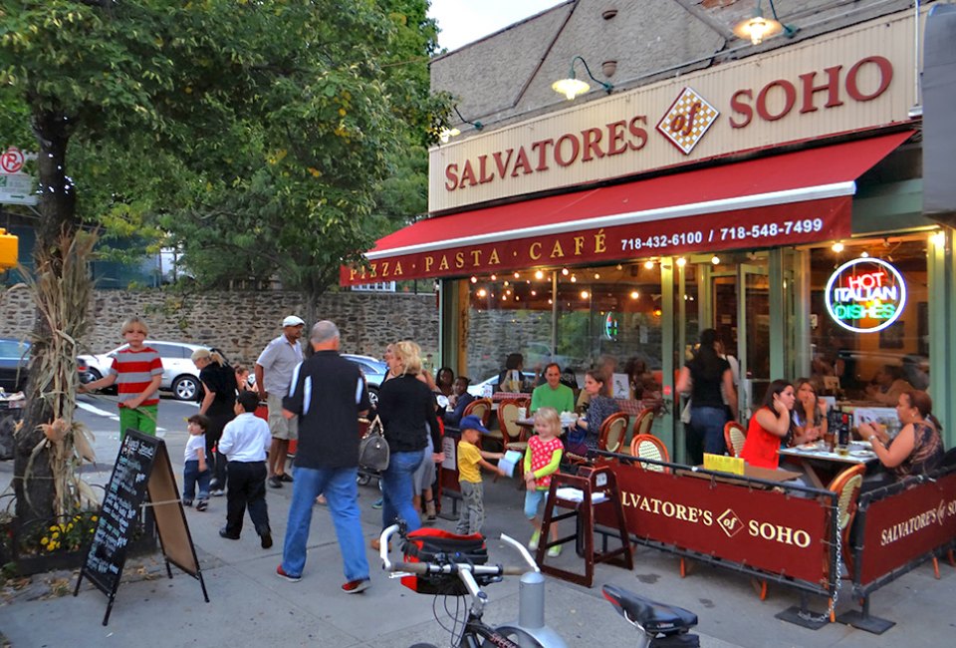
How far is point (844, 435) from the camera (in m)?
6.980
